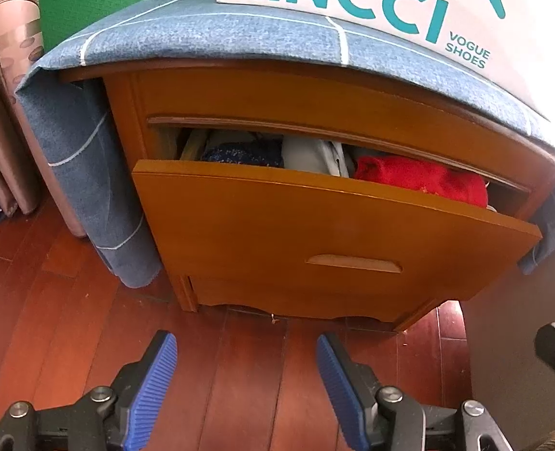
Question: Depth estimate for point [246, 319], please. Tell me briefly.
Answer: From where the picture was taken, point [246, 319] is about 541 mm away.

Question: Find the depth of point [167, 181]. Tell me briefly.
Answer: Point [167, 181] appears at a camera distance of 200 mm.

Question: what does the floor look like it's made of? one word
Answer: wood

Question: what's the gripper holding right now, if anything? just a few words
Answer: nothing, it's empty

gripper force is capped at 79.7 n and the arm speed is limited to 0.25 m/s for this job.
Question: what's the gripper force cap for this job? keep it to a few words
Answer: 79.7 n

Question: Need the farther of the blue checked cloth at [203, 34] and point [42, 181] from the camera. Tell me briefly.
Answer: Comparing point [42, 181] and the blue checked cloth at [203, 34], the more distant object is point [42, 181].

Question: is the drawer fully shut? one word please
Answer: no

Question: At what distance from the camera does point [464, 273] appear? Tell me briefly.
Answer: Measured from the camera, point [464, 273] is 282 mm away.

